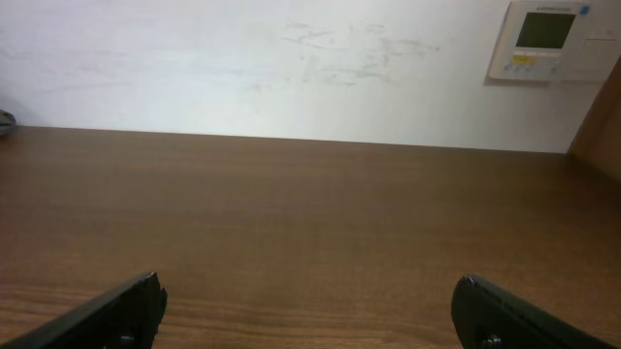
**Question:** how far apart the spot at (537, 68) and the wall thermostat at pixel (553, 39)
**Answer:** 0.048 m

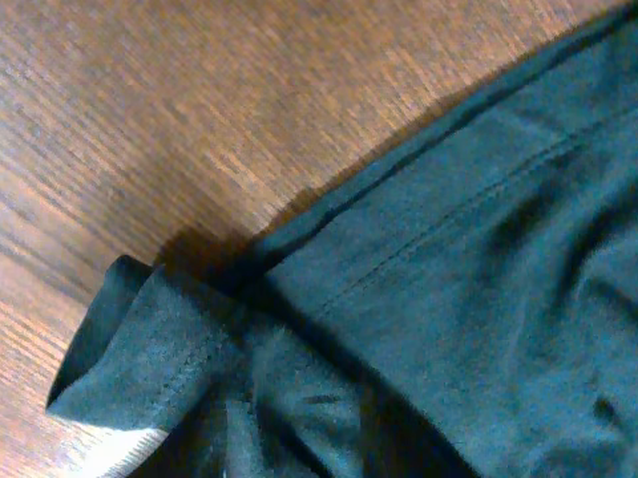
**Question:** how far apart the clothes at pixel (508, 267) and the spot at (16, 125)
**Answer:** 0.144 m

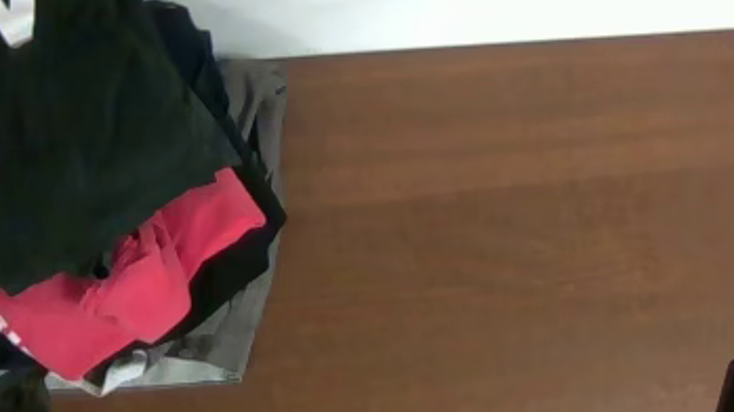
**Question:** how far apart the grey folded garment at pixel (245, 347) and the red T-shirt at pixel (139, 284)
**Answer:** 0.126 m

